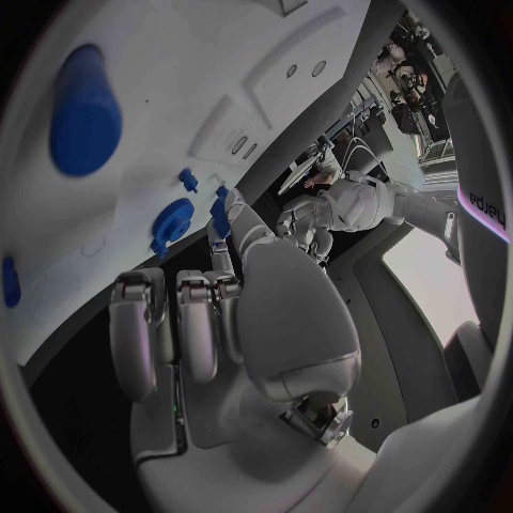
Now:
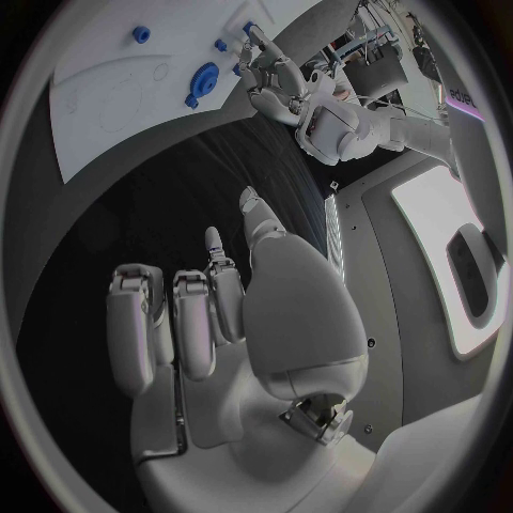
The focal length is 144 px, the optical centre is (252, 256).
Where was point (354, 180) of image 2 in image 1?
[344, 251]
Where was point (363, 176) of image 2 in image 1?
[353, 246]
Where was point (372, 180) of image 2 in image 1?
[362, 248]
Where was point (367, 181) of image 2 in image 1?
[356, 250]
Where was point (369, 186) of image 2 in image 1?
[359, 255]
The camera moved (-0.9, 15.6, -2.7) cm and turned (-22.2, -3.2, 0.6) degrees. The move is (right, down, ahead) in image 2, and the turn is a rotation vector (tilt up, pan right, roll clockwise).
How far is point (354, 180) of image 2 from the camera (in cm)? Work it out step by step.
Match in image 1: (344, 251)
Lens distortion: too large to triangulate
Estimated depth ≈ 237.7 cm
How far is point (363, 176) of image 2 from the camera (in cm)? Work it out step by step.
Match in image 1: (353, 246)
Lens distortion: too large to triangulate
Estimated depth ≈ 223.9 cm
